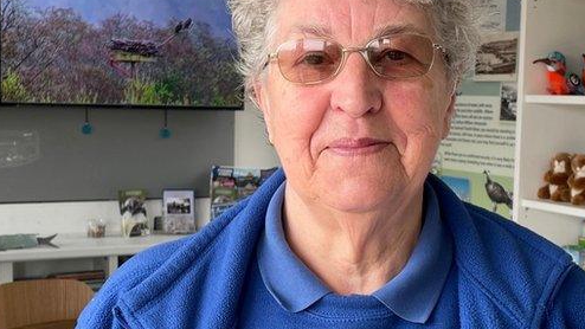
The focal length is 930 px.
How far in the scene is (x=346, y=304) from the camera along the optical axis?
116 centimetres

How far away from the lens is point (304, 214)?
4.06 feet

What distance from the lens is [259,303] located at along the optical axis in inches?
46.4

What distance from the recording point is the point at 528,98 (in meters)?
3.25

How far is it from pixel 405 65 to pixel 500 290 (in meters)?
0.31

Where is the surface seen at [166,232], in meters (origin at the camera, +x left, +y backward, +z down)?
(0.66, -4.82, 0.36)

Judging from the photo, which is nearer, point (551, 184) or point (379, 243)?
point (379, 243)

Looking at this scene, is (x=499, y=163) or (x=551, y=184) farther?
(x=499, y=163)

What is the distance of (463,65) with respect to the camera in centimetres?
123

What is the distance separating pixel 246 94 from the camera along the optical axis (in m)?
1.34

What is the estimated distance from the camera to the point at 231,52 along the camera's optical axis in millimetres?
4723

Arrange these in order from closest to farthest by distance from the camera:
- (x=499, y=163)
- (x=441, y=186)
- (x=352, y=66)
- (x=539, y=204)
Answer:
(x=352, y=66)
(x=441, y=186)
(x=539, y=204)
(x=499, y=163)

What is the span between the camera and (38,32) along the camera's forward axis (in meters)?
4.34

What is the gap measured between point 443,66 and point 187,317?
0.45m

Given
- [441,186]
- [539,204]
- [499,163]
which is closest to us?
[441,186]

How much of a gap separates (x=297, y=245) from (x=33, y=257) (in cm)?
314

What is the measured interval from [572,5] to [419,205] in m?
2.29

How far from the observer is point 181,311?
114 centimetres

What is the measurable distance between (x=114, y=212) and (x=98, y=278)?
390 millimetres

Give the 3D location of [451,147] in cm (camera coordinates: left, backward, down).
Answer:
(-75, -440, -8)

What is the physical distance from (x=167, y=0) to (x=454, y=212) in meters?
3.53

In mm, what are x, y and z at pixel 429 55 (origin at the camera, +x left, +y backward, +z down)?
(-168, -1156, -135)

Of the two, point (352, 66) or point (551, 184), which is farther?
point (551, 184)
